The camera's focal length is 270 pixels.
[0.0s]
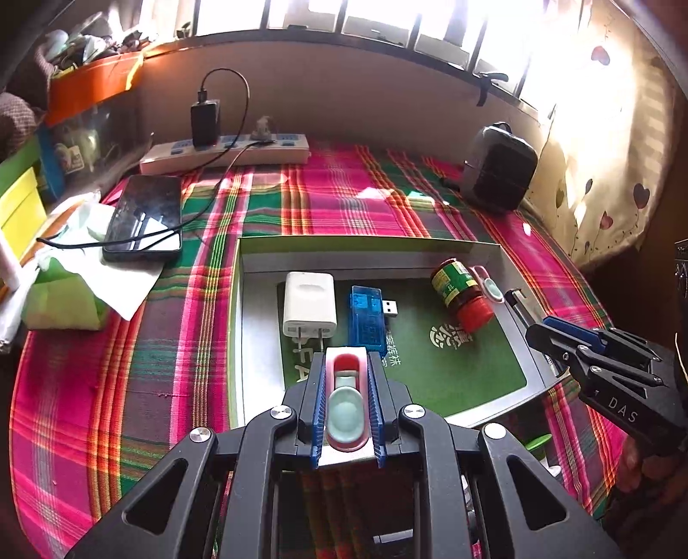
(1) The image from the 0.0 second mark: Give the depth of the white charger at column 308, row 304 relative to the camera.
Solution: Roughly 16.3 centimeters
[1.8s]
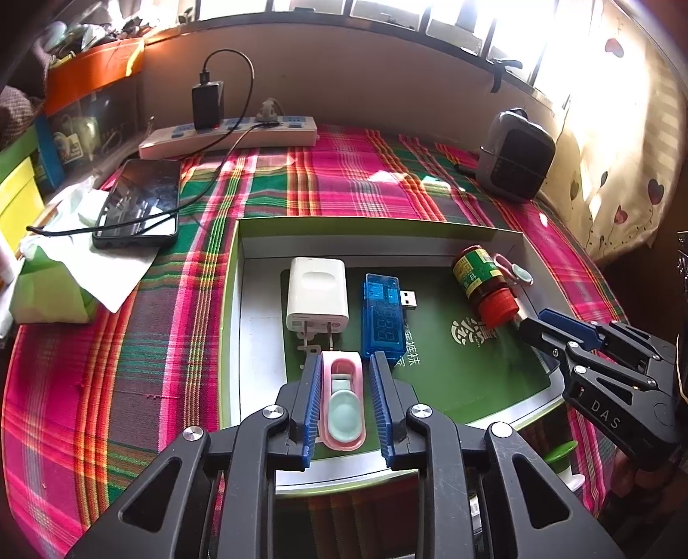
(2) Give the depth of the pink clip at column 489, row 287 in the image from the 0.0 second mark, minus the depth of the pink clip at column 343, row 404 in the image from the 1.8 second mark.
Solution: 10.0 centimeters
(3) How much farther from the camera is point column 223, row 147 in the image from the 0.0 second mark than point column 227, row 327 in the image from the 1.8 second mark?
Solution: 18.9 centimeters
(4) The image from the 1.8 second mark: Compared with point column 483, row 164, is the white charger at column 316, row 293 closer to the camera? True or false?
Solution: True
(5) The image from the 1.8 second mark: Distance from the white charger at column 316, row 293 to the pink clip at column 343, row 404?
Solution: Roughly 6.1 centimeters
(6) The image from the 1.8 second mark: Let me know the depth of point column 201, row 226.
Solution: Roughly 18.9 centimeters
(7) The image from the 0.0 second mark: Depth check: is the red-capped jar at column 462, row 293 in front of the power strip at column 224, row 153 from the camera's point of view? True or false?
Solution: True
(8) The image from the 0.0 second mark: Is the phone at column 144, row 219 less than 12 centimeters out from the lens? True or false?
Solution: False
